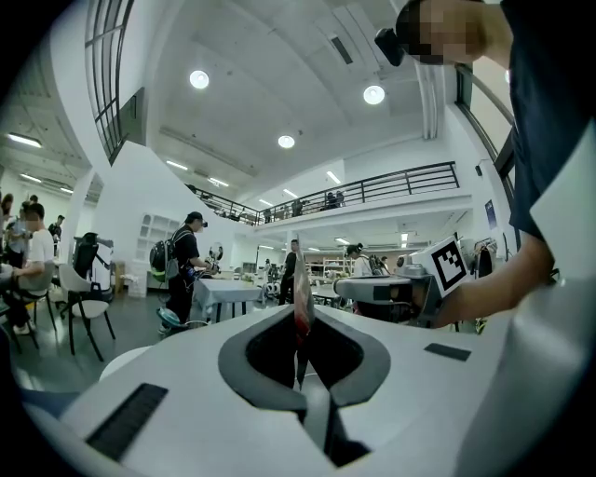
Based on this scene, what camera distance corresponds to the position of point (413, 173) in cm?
339.4

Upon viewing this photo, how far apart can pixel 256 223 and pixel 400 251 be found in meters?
8.121

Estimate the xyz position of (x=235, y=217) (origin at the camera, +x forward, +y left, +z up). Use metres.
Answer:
(6.794, 3.206, 0.993)

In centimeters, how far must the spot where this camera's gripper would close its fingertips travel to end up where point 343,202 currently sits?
489.5

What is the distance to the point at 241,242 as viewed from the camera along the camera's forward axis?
7351mm

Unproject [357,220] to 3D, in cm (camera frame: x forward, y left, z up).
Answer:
(405.9, -177.8, 50.5)

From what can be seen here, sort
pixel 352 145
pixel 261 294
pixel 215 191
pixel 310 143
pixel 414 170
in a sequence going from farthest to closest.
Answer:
1. pixel 215 191
2. pixel 310 143
3. pixel 352 145
4. pixel 414 170
5. pixel 261 294

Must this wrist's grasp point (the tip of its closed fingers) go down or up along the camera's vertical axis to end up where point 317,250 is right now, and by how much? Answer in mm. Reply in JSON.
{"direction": "down", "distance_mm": 606}

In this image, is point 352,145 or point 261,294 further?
point 352,145

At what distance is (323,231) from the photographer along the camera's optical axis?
222.09 inches

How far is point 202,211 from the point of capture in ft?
12.780

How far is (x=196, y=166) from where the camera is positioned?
20.851 ft

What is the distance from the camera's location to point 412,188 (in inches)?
130.82

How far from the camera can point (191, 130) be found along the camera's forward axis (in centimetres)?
419.2

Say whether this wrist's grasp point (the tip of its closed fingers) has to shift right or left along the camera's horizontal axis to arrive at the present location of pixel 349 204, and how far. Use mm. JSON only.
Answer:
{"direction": "right", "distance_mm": 1831}

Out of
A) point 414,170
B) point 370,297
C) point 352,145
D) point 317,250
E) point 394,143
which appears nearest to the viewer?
point 370,297

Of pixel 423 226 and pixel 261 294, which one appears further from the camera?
pixel 423 226

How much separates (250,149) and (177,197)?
13.551 feet

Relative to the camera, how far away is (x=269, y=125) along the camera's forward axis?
465.1cm

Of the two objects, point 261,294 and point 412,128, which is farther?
point 412,128

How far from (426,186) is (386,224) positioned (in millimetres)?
1707

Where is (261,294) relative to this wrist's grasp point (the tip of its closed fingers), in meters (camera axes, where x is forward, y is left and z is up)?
(1.838, 0.550, -0.796)

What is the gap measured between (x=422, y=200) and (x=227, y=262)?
609.8 cm

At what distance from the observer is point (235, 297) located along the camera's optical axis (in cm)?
164.1

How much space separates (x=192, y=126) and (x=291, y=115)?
4038mm

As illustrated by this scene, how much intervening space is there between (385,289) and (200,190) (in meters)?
7.105

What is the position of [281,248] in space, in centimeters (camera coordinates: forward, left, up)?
(831.8, 98.1, -67.1)
